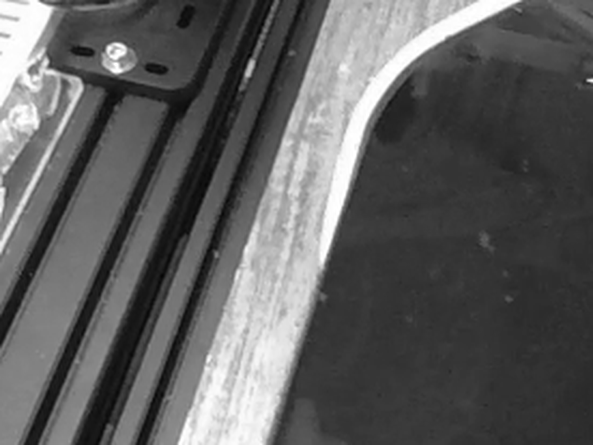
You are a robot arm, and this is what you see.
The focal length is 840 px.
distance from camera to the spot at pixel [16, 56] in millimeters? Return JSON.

{"value_mm": 421}

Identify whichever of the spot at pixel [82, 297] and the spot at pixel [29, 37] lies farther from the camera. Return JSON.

{"value": "spot at pixel [29, 37]"}

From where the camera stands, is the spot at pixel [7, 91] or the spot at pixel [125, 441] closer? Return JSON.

{"value": "spot at pixel [125, 441]"}

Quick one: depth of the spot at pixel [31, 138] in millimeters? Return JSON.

{"value_mm": 396}

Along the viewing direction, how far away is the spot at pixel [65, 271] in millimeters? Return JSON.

{"value_mm": 363}

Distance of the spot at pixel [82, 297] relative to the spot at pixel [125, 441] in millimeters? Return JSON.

{"value_mm": 64}

